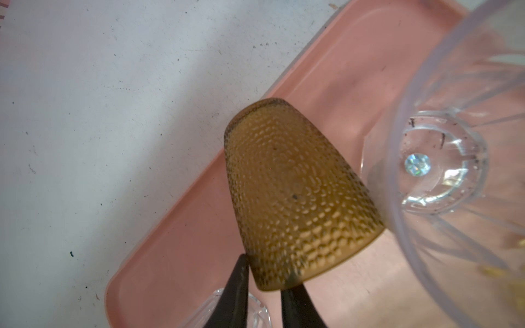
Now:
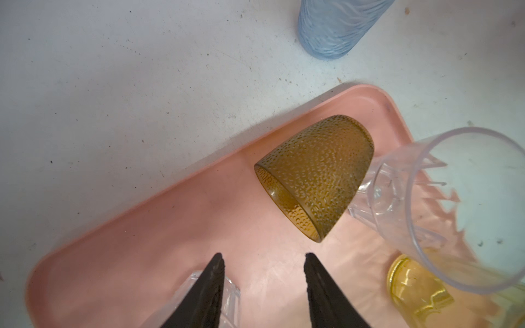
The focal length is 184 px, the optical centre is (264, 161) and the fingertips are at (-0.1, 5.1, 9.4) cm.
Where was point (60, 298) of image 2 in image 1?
[130, 314]
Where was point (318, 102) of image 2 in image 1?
[304, 51]
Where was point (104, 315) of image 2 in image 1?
out of view
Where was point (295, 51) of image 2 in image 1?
[263, 3]
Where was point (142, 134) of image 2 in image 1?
[148, 162]
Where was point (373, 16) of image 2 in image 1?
out of view
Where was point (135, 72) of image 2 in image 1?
[130, 107]
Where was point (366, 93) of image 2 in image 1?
[376, 3]
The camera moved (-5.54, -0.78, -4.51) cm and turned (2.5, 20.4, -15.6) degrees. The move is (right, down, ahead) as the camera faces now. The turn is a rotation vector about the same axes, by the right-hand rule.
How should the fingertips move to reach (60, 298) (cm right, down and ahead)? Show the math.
Same point in image 1: (130, 314)
Lens distortion: small
Corrected for the turn = (130, 314) rotated by (-2.5, -20.4, 15.6) degrees = (-100, 340)
Shift in x = -100 - 60 = -160 px
Pixels from centre = -100 - 264 = -364 px
Depth = (focal length * move right - pixels from centre * move ahead) / shift = (184 * (-5.54) - (-364) * (-4.51)) / (-160) = (-1019.36 - 1641.64) / (-160) = -2661 / (-160) = 16.6 cm
Right of the camera ≈ -18.4 cm
Down from the camera ≈ 11.6 cm
Offset = (right, down, depth) - fingertips = (-18.4, 11.6, 16.6) - (-0.1, 5.1, 9.4) = (-18.3, 6.5, 7.2) cm
Between the fingers? no
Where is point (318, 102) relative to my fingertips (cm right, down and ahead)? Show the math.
Same point in image 1: (304, 51)
Lens distortion: small
Corrected for the turn = (304, 51) rotated by (-2.5, -20.4, 15.6) degrees = (264, 71)
Shift in x = 264 - 318 = -54 px
Pixels from centre = 264 - 264 = 0 px
Depth = (focal length * move right - pixels from centre * move ahead) / shift = (184 * (-5.54) - 0 * (-4.51)) / (-54) = (-1019.36 - 0) / (-54) = -1019.36 / (-54) = 18.9 cm
Right of the camera ≈ 5.6 cm
Down from the camera ≈ -5.6 cm
Offset = (right, down, depth) - fingertips = (5.6, -5.6, 18.9) - (-0.1, 5.1, 9.4) = (5.7, -10.7, 9.5) cm
Between the fingers? no
